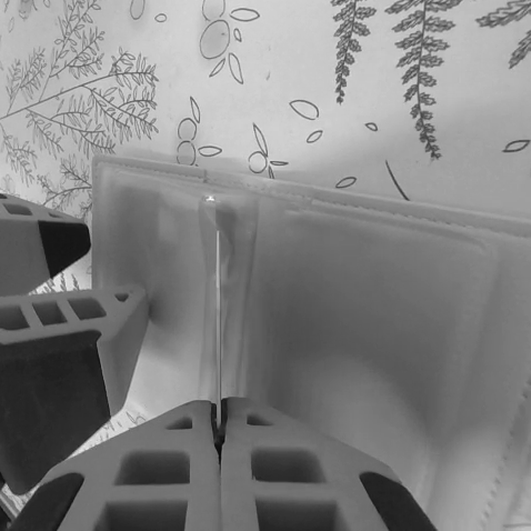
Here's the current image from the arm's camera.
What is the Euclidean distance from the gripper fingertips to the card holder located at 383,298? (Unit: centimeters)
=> 5.2 cm
